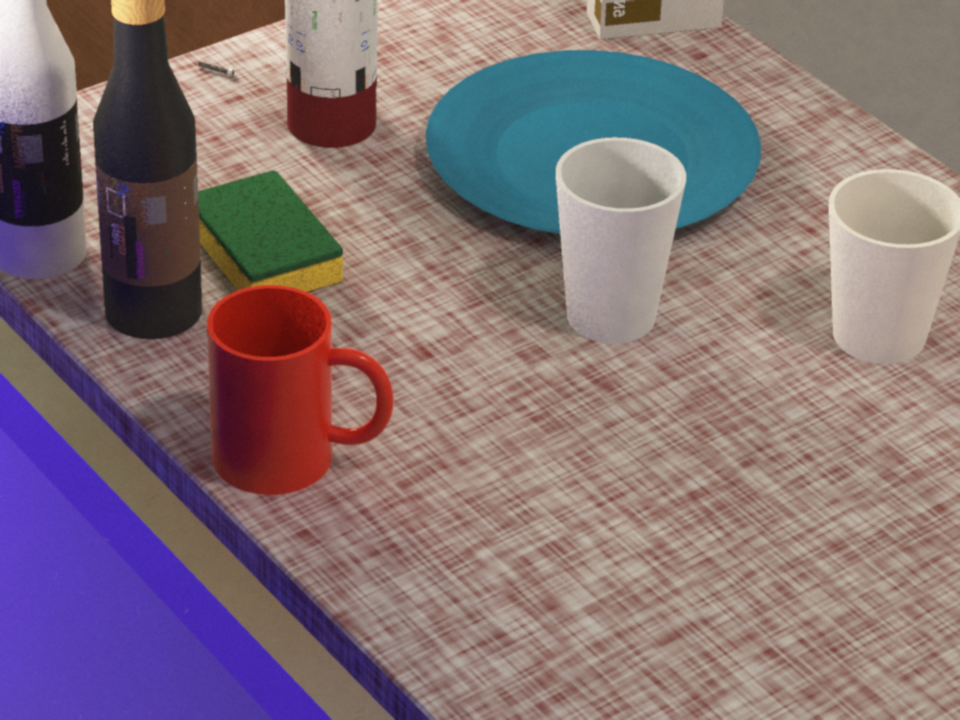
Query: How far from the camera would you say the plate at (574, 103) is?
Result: About 2.02 m.
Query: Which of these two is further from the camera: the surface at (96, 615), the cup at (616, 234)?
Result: The cup at (616, 234).
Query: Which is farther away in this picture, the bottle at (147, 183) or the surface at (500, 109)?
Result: The surface at (500, 109).
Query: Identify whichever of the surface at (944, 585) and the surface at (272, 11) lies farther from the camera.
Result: The surface at (272, 11).
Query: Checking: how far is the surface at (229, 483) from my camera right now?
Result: About 1.70 m.
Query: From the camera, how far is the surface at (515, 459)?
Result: About 1.72 m.
